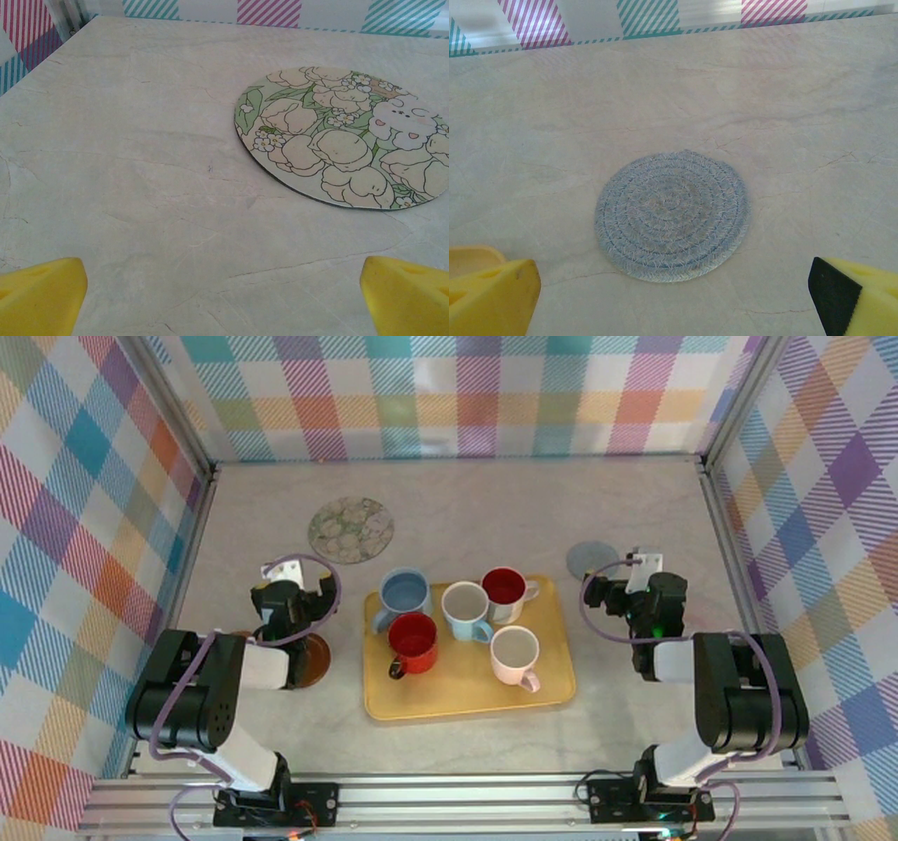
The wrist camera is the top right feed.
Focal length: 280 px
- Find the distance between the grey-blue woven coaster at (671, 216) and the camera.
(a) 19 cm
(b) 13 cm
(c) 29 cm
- (a)
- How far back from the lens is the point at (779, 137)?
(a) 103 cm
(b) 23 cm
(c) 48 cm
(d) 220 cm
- (b)
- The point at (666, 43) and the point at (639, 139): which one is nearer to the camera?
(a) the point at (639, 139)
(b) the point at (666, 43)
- (a)
